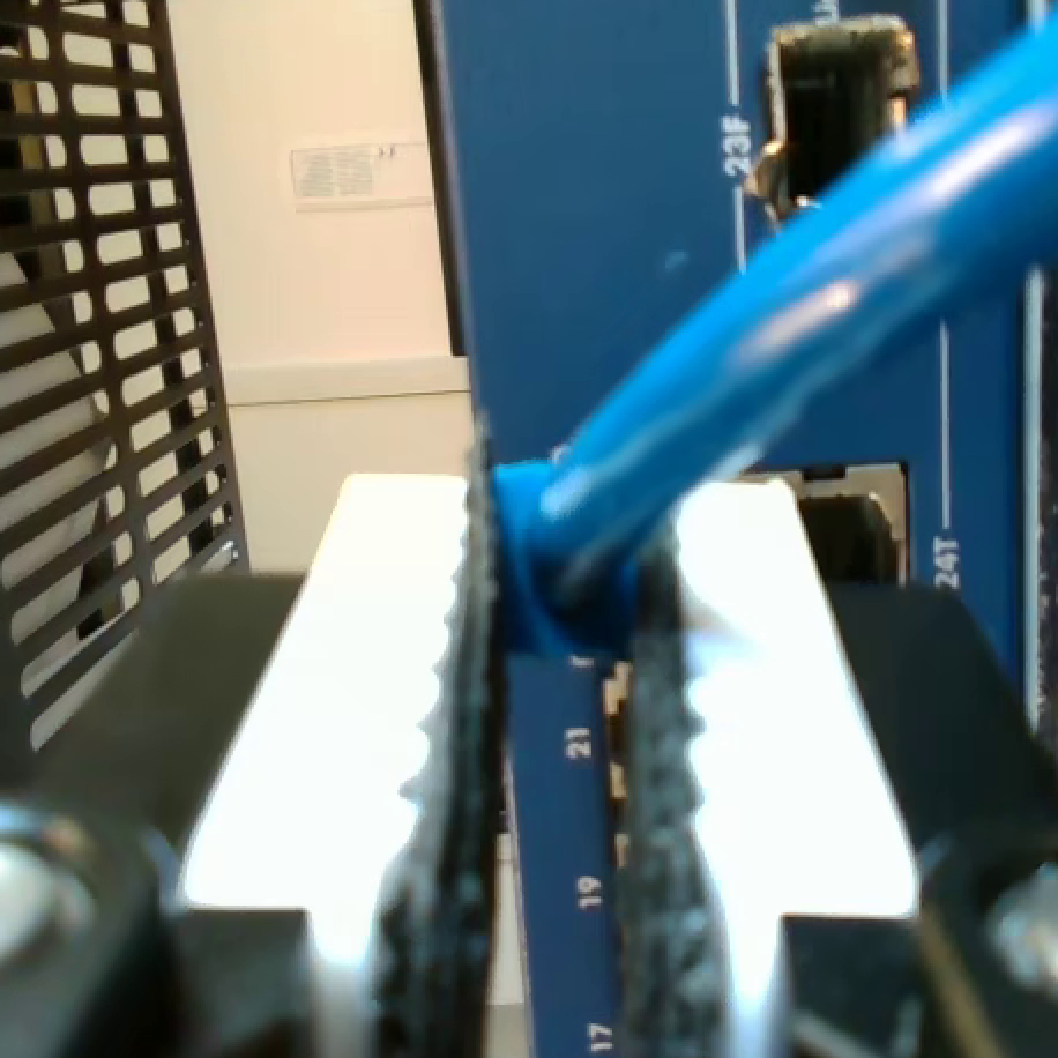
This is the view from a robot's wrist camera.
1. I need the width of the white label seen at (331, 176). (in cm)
Around 9.9 cm, I'd say.
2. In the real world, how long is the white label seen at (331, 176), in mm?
Around 229 mm, longest side.
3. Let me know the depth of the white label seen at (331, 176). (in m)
Estimated at 2.294 m.
